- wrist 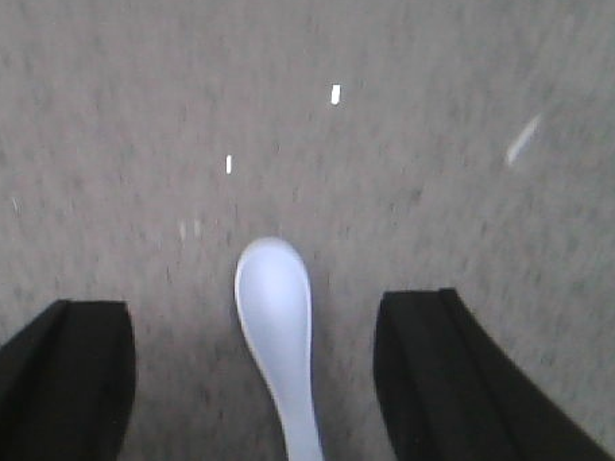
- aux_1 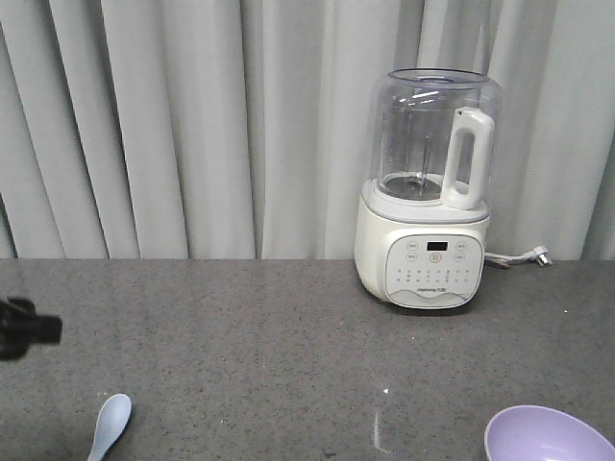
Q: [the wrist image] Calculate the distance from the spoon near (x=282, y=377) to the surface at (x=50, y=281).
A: 12cm.
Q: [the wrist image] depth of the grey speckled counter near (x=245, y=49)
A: 40cm.
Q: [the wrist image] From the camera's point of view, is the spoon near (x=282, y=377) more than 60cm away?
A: No.
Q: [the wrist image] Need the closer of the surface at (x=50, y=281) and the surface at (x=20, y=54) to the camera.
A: The surface at (x=50, y=281).
